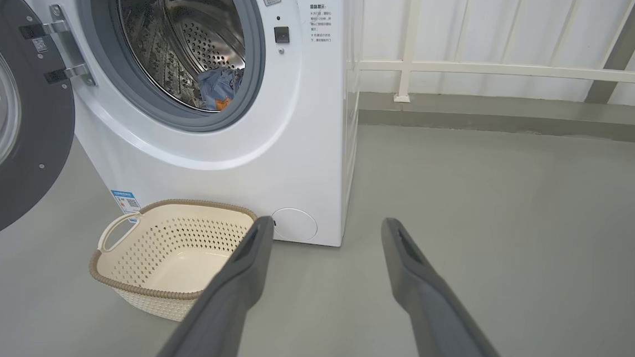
[request] closest to cam between the basket at (168, 258) and the low kerb at (492, 116)? Answer in a sentence.
[reply] In the comparison between the basket at (168, 258) and the low kerb at (492, 116), the closer to the camera is the basket.
[request] Camera-wise, the point at (609, 204) or the point at (607, 66), which is closer? Answer in a sentence.
[reply] When the point at (609, 204) and the point at (607, 66) are compared by distance to the camera, the closer is the point at (609, 204).
[request] Quick check: how far is the point at (449, 58) from the low kerb at (492, 116)? Answer in a sentence.
[reply] The vector from the point at (449, 58) to the low kerb at (492, 116) has a length of 29.2 centimeters.
[request] How far back from the lens is the point at (284, 225)? Answer in a sentence.
[reply] From the lens, the point at (284, 225) is about 59.6 centimeters away.
[request] How much distance separates the camera from the point at (453, 159)? Answer in a sentence.
[reply] The camera sees the point at (453, 159) at a depth of 94.6 centimeters.
[request] What is the distance between the camera and the point at (449, 58)? Answer in a sentence.
[reply] The range from the camera to the point at (449, 58) is 110.6 centimeters.
